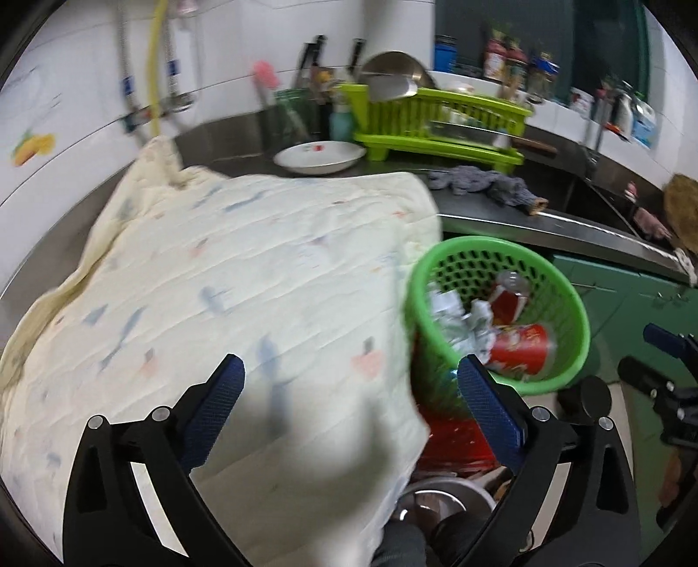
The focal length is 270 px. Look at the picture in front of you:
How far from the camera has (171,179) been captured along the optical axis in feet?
1.485

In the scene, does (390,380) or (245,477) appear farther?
(390,380)

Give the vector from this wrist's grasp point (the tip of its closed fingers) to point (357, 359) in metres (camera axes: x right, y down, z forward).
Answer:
(0.005, 0.029, 0.084)

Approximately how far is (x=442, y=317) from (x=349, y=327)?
4.82 inches

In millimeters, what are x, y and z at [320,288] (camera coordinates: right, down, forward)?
(-31, 7, 271)

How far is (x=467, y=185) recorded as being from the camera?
1.427 ft

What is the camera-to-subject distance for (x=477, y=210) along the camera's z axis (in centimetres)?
40.8

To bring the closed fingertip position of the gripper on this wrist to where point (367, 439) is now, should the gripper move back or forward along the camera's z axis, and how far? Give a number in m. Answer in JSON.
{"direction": "forward", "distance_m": 0.039}

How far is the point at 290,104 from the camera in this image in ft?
1.974

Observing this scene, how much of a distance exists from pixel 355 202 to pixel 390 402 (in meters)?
0.282

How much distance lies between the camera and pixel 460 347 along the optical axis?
10.74 inches

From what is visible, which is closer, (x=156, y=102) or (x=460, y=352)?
(x=460, y=352)

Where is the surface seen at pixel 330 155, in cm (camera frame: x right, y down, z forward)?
(-4.7, -28.8, 56.7)

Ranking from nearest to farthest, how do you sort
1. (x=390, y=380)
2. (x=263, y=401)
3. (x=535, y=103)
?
(x=263, y=401), (x=390, y=380), (x=535, y=103)

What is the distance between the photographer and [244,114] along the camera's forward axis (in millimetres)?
563

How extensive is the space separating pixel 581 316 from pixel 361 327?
1.058 feet

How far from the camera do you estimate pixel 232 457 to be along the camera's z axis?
151mm

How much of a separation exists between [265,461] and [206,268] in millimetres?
235

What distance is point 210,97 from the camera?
53.7 cm

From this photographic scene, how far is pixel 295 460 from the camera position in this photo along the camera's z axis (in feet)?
0.507

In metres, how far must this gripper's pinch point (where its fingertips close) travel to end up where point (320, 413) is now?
0.084

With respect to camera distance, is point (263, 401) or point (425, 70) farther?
point (425, 70)

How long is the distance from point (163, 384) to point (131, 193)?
1.331ft

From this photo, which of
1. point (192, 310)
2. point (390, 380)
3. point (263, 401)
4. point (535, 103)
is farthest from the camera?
point (535, 103)

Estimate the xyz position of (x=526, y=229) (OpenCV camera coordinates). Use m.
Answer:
(0.296, -0.089, 0.379)

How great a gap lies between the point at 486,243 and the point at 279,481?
42.1 centimetres

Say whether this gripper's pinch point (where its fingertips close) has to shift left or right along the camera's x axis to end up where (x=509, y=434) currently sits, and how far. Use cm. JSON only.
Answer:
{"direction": "right", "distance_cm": 4.9}
